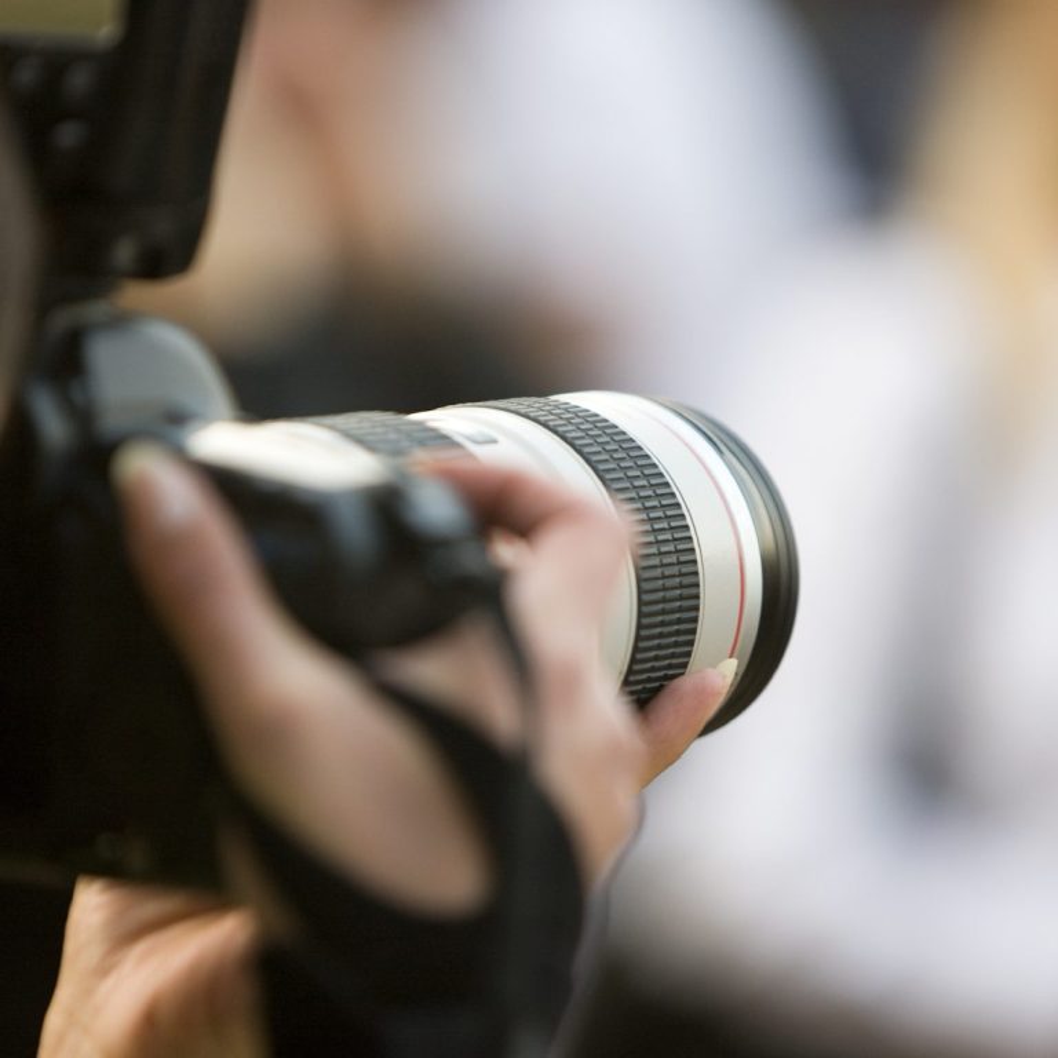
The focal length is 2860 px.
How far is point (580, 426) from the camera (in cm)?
69.8
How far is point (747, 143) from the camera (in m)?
0.972
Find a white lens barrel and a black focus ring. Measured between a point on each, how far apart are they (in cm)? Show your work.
White lens barrel: pixel (674, 511), depth ≈ 69.8 cm
Black focus ring: pixel (655, 537), depth ≈ 68.5 cm
Gap in the image plane ≈ 0.8 cm
Depth gap = 69.8 - 68.5 = 1.3 cm
Straight-line distance = sqrt(gap in the image plane^2 + depth gap^2) = sqrt(0.8^2 + 1.3^2) = 1.5 cm
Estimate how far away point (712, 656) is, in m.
0.707
